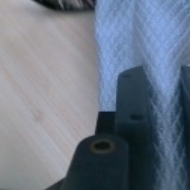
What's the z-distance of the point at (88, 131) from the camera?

16.5 centimeters

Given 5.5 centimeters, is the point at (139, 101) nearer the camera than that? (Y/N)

N

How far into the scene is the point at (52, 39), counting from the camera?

18.2 centimeters

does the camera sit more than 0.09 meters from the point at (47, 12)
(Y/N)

Y

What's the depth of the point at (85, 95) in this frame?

17.0 centimeters

